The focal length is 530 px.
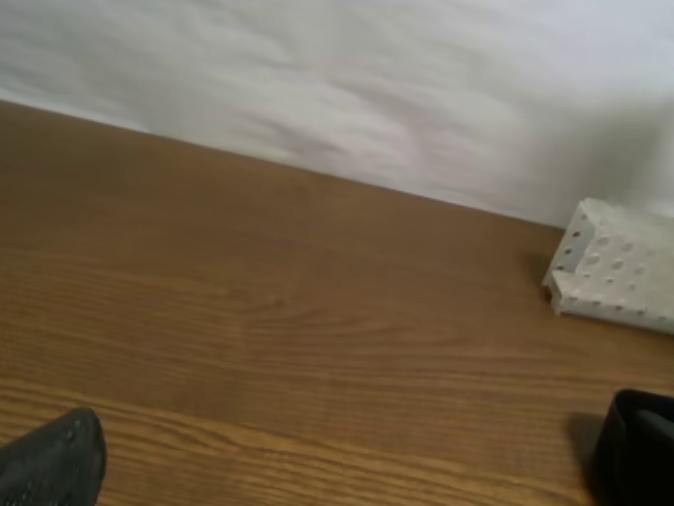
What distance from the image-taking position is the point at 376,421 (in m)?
0.33

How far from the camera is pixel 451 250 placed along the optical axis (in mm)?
539

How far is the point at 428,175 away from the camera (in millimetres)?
627

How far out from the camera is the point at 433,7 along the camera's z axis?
529 mm

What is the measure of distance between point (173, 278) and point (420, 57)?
343 mm

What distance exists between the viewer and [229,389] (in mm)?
333

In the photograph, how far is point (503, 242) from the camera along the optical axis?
58.1cm

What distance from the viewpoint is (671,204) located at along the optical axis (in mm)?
613

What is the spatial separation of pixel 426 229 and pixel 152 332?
314mm

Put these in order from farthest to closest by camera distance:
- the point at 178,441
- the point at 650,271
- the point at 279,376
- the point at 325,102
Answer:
the point at 325,102 → the point at 650,271 → the point at 279,376 → the point at 178,441

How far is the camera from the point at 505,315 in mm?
458

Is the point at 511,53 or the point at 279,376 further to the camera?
the point at 511,53

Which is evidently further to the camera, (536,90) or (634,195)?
(634,195)

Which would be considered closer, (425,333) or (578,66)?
(425,333)

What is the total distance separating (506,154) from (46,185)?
0.48m

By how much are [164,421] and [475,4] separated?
475 mm

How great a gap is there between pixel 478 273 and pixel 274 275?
0.20 m

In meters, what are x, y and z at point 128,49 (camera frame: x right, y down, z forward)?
(-0.230, -0.224, 0.588)

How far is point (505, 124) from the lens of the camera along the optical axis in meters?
0.58

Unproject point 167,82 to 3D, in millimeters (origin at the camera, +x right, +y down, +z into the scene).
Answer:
(-192, -193, 602)

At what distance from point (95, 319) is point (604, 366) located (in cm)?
39.0

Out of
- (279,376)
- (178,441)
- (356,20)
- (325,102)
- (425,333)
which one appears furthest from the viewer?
(325,102)

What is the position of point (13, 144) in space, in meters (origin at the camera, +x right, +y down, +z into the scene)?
(-0.332, -0.112, 0.553)
